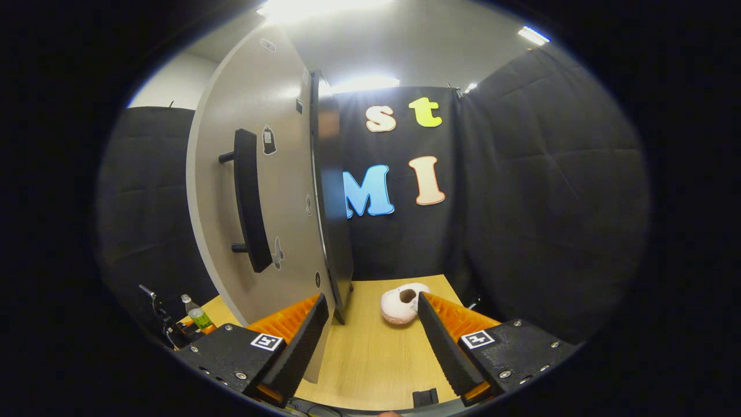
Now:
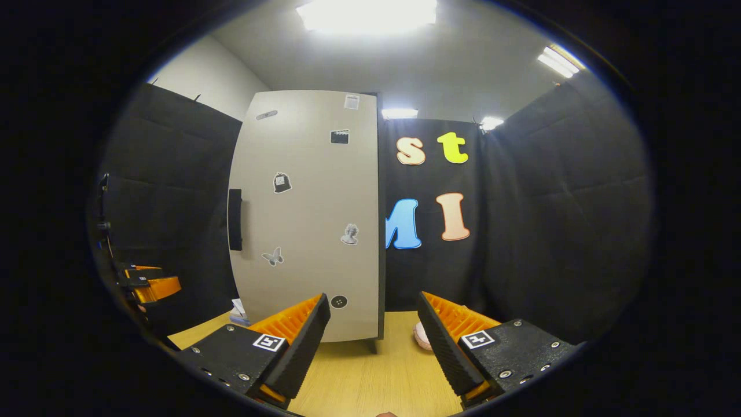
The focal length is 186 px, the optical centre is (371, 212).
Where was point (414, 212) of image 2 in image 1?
[386, 177]
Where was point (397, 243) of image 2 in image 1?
[370, 210]
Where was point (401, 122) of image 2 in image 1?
[370, 92]
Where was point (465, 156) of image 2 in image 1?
[439, 120]
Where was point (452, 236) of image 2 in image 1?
[427, 200]
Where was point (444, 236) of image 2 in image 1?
[419, 201]
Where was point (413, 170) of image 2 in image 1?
[383, 137]
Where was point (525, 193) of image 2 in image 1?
[501, 155]
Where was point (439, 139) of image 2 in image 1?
[410, 105]
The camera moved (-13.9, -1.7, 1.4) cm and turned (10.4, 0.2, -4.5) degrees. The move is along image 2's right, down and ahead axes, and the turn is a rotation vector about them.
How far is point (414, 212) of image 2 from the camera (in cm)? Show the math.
Same point in image 1: (386, 177)
Lens distortion: small
Corrected for the turn = (386, 177) rotated by (-10.4, -0.2, 4.5) degrees = (386, 212)
Disparity in x = 386 - 414 = -28 px
Pixels from centre = 386 - 371 = 15 px
Depth = (focal length * move right - pixels from centre * move ahead) / disparity = (186 * (-13.9) - 15 * 1.4) / (-28) = (-2585.4 - 21) / (-28) = -2606.4 / (-28) = 93.1 cm
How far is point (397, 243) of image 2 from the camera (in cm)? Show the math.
Same point in image 1: (370, 210)
Lens distortion: small
Corrected for the turn = (370, 210) rotated by (-10.4, -0.2, 4.5) degrees = (368, 244)
Disparity in x = 368 - 397 = -29 px
Pixels from centre = 368 - 371 = -3 px
Depth = (focal length * move right - pixels from centre * move ahead) / disparity = (186 * (-13.9) - (-3) * 1.4) / (-29) = (-2585.4 - (-4.2)) / (-29) = -2581.2 / (-29) = 89.0 cm
